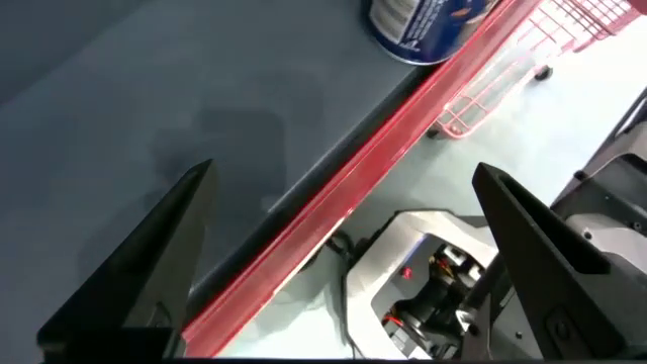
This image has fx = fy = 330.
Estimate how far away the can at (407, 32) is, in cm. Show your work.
True span: about 5.4 cm
Edges: (371, 32), (472, 32)
Apparent span = 472 - 371 = 101 px
Distance from the camera = focal length * true span / apparent span = 330 * 5.4 / 101 = 17.6 cm
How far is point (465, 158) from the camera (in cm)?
124.2
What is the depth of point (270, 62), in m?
0.187
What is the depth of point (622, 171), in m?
0.344
